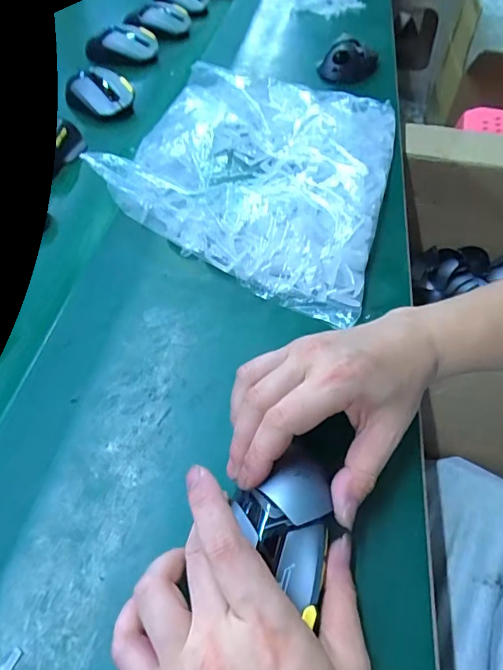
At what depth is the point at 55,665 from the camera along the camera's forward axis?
9.36 inches

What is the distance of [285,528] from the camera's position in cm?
24.6

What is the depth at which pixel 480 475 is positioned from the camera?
44.3 cm

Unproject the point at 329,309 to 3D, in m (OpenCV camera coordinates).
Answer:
(0.068, -0.023, 0.389)

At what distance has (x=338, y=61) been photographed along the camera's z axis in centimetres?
68.8

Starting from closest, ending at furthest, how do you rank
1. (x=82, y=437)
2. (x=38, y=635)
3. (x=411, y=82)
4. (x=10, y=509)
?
1. (x=38, y=635)
2. (x=10, y=509)
3. (x=82, y=437)
4. (x=411, y=82)

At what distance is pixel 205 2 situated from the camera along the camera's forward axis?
919 mm

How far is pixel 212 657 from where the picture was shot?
0.656ft

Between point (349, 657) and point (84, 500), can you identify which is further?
point (84, 500)

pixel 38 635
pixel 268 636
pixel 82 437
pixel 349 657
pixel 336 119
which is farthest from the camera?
pixel 336 119

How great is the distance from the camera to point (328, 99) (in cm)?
56.3

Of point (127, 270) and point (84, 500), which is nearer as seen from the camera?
point (84, 500)

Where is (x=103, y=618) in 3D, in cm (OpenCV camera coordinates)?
(-8.3, 15.9, 25.1)

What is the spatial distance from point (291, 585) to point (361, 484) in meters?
0.069

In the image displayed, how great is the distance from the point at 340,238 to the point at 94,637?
0.351m

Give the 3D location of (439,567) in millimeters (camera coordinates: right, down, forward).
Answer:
(166, 205, 393)

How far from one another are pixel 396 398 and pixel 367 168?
29.8 cm

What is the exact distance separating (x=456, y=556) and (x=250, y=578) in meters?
0.273

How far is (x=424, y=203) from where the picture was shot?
720mm

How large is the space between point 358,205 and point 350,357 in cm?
22.8

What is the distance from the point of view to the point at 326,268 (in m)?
0.401

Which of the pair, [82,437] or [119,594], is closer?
[119,594]

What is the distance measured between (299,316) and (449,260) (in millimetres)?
473
